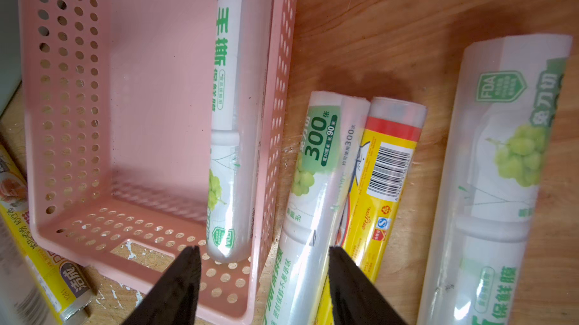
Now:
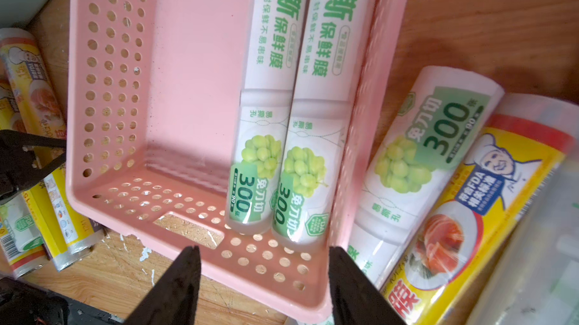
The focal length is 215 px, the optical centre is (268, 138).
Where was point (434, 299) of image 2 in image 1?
hidden
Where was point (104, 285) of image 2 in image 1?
out of view
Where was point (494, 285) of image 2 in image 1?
[432, 267]
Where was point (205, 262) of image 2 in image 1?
hidden
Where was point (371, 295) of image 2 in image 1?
on the gripper
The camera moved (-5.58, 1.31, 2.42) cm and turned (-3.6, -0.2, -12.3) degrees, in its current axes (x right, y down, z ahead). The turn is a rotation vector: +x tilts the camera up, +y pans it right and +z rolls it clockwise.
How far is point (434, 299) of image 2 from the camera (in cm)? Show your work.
Same point in image 1: hidden, so can't triangulate
Depth by eye ≈ 15.6 cm
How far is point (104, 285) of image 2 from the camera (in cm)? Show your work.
Same point in image 1: out of view, so can't triangulate
Depth by eye ≈ 33.8 cm
